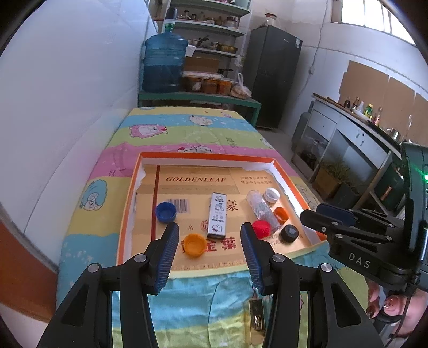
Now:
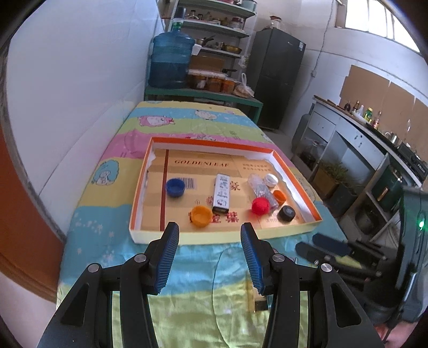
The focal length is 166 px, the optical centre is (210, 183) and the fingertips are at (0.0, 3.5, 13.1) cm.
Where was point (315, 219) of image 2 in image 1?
[320, 239]
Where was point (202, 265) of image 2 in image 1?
[197, 300]
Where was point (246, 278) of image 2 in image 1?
[244, 310]
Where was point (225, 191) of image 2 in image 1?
[221, 214]
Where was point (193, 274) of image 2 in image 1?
[187, 309]
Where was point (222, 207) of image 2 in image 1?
[218, 234]
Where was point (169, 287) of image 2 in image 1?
[163, 323]
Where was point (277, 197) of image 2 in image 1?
[279, 216]
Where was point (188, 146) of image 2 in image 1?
[181, 160]
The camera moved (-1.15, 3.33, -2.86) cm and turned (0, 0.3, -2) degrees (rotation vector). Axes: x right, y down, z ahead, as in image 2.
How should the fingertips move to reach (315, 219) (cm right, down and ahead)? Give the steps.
Match in image 1: (320, 239)
Lens distortion: too large to triangulate
Estimated depth ≈ 25.4 cm
Right of the camera ≈ 19.2 cm
Down from the camera ≈ 6.6 cm
Offset = (right, down, depth) − fingertips = (19.2, 6.6, 25.4) − (0.0, 3.5, 13.1) = (19.2, 3.1, 12.3) cm
Is that point where the fingertips would close? no
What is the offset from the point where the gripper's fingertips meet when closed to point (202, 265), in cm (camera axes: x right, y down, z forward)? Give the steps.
Match in image 1: (197, 300)
Lens distortion: too large to triangulate
Estimated depth ≈ 18.5 cm
Right of the camera ≈ -1.0 cm
Down from the camera ≈ 10.1 cm
Offset = (right, down, depth) − fingertips = (-1.0, 10.1, 18.5) − (0.0, 3.5, 13.1) = (-1.0, 6.6, 5.4) cm
Is that point where the fingertips would close? no
